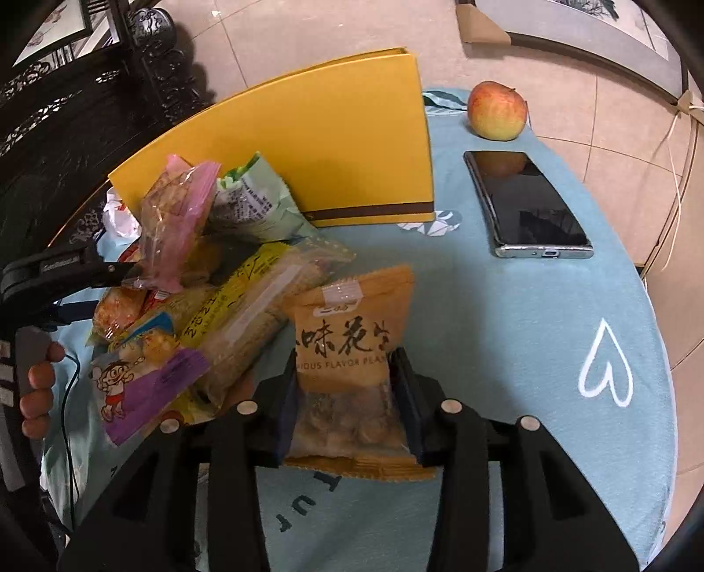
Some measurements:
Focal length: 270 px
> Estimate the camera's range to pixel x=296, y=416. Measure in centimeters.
9.0
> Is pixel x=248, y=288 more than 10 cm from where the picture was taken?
yes
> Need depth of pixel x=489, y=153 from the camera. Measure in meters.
0.225
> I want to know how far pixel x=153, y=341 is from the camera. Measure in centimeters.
11.9
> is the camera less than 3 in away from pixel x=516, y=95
no
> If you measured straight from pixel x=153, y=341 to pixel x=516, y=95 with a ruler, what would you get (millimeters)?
408
